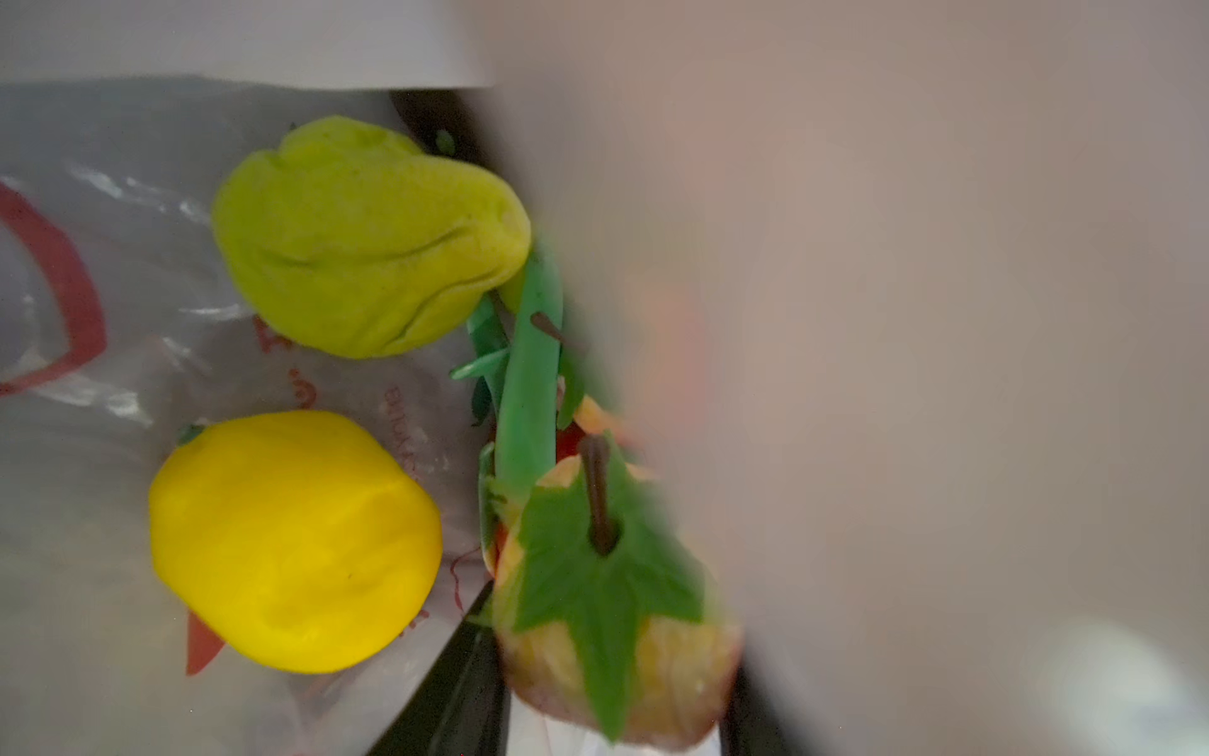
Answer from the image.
[request] Which side of centre would the yellow fruit at pixel (x=296, y=531) appear on in a copy of this photo wrongly mirrored left-to-right twice, left or right?
[reply] left
[request] Does a band rising from the image's bottom edge touch the yellow fruit at pixel (x=296, y=531) before it touches the green bumpy fruit at pixel (x=367, y=234)?
[reply] yes
